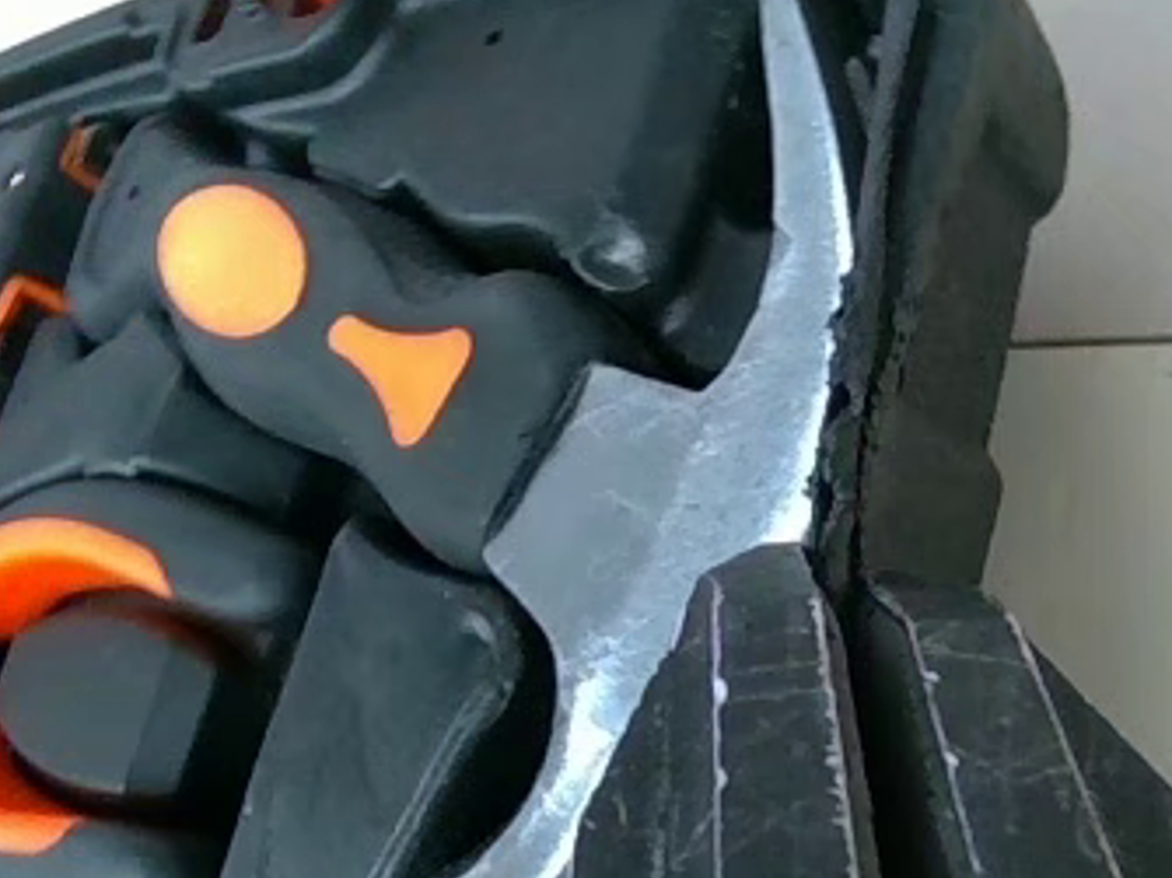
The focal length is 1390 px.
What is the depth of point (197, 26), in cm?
20.1
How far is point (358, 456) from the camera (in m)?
0.146
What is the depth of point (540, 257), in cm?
14.4
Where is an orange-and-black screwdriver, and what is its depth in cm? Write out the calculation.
Position in the image: (323, 313)
Edges: (267, 430), (404, 218)
Size in the image = √((404 − 267)² + (430 − 218)²) = 252 px
Actual size ≈ 2.8 cm
Distance = focal length × actual size / size in the image = 1390 × 2.8 / 252 = 15.4 cm
